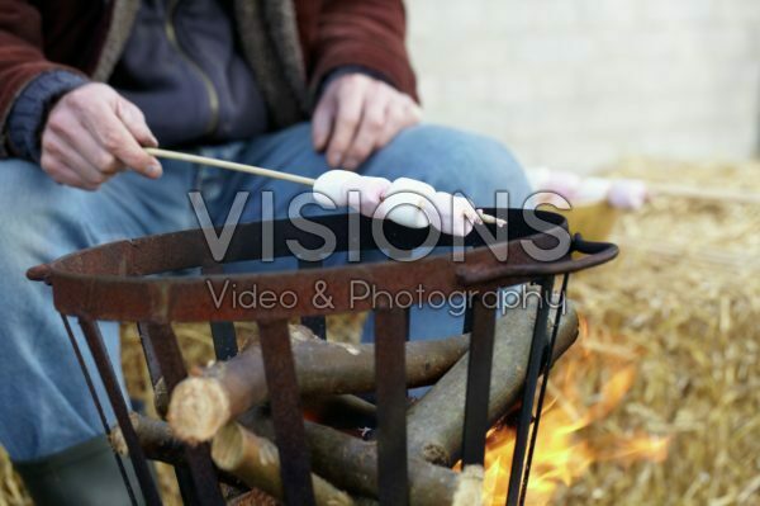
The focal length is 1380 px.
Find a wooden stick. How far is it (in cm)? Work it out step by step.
Pixel: (261, 173)
Edges: (147, 150), (504, 223)
Apparent size = √((504 − 147)² + (223 − 150)²) = 364 px
Real size ≈ 29.1 cm
Depth = focal length × real size ÷ apparent size = 1380 × 29.1 ÷ 364 = 110.3 cm
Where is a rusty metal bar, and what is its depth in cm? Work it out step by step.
Pixel: (478, 382)
Edges: (473, 463), (481, 298)
Apparent size = √((481 − 473)² + (463 − 298)²) = 165 px
Real size ≈ 11.5 cm
Depth = focal length × real size ÷ apparent size = 1380 × 11.5 ÷ 165 = 96.2 cm
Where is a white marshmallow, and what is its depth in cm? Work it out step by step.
Pixel: (407, 203)
Edges: (374, 213), (435, 194)
Apparent size = √((435 − 374)² + (213 − 194)²) = 64 px
Real size ≈ 4.8 cm
Depth = focal length × real size ÷ apparent size = 1380 × 4.8 ÷ 64 = 103.5 cm
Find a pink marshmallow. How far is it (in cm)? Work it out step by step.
Pixel: (452, 214)
Edges: (431, 201), (479, 222)
Apparent size = √((479 − 431)² + (222 − 201)²) = 52 px
Real size ≈ 4.0 cm
Depth = focal length × real size ÷ apparent size = 1380 × 4.0 ÷ 52 = 106.2 cm
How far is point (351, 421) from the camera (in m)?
1.08
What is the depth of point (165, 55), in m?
1.43
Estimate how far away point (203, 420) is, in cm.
88.0
